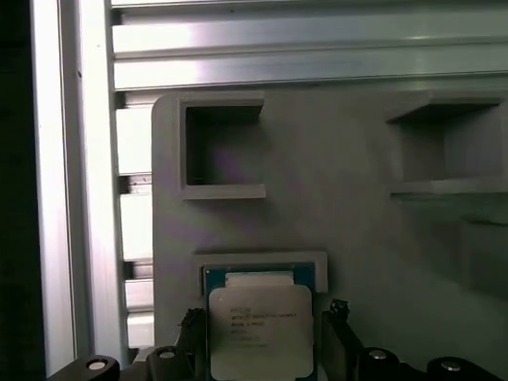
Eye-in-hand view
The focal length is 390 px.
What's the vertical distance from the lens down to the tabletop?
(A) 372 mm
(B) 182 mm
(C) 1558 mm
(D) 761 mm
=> (B)
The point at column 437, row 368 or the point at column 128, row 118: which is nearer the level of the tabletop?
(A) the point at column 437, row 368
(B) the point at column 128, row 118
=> (B)
